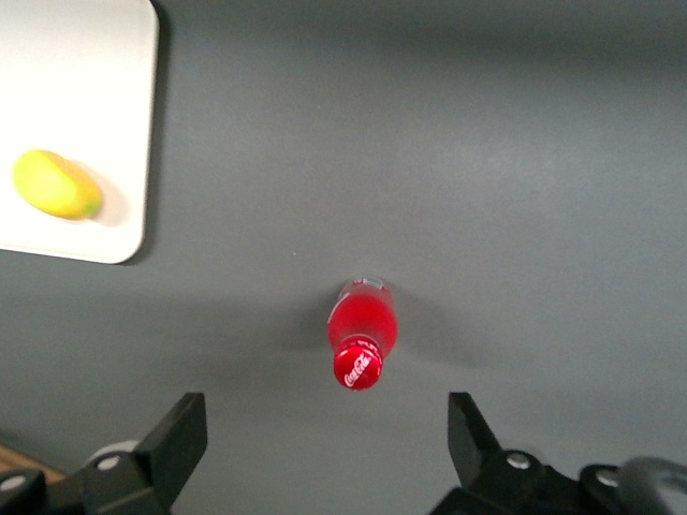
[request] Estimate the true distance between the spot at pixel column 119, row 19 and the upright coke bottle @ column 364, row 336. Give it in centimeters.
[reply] 38.9
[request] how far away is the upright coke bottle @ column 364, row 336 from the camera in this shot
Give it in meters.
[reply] 0.248
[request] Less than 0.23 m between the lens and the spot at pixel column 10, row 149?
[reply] no
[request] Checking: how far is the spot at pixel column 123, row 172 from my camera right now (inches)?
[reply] 16.1
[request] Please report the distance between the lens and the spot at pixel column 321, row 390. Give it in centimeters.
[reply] 42.2
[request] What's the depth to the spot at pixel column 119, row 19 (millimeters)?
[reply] 395
